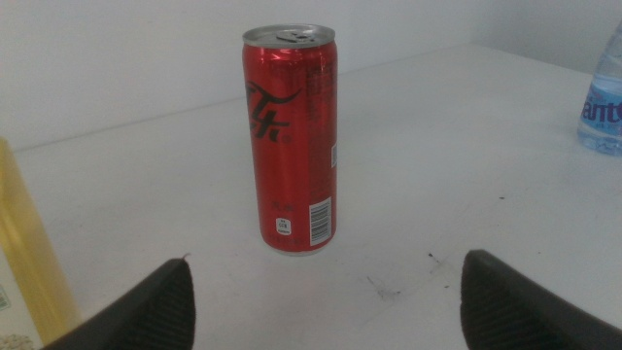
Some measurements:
Tell me the gap between the fingertips and the red drink can. (Unit: cm) Return JSON. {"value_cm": 15.4}
